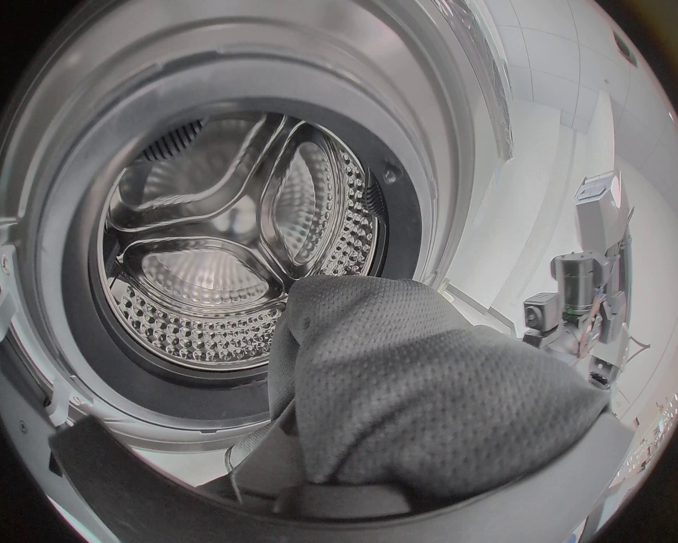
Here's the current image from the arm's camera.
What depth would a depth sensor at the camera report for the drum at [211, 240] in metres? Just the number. 0.302
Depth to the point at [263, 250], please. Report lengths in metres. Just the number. 0.378
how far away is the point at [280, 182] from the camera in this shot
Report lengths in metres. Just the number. 0.326
